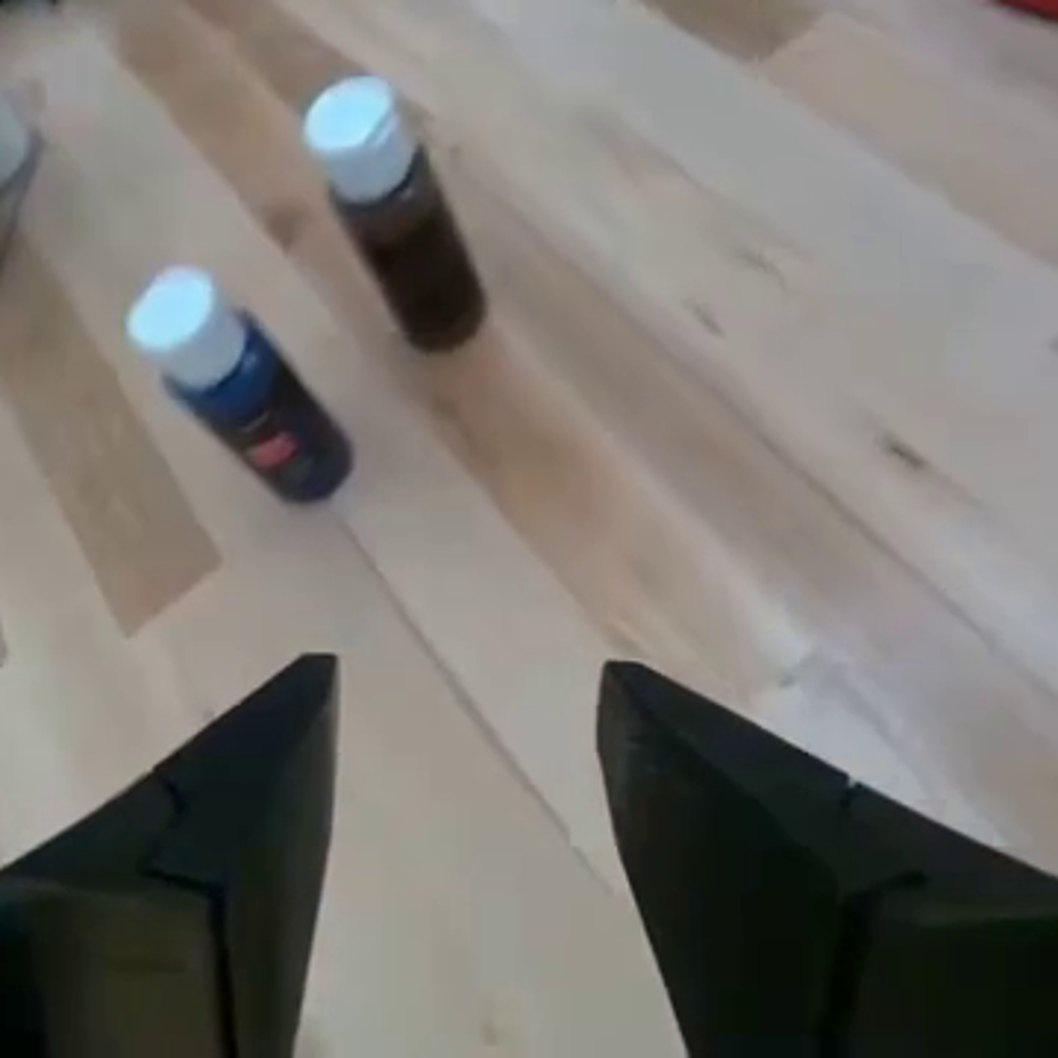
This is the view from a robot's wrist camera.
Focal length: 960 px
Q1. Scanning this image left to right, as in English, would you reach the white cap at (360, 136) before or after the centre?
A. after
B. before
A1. B

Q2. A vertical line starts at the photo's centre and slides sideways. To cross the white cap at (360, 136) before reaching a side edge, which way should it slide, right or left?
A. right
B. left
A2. B

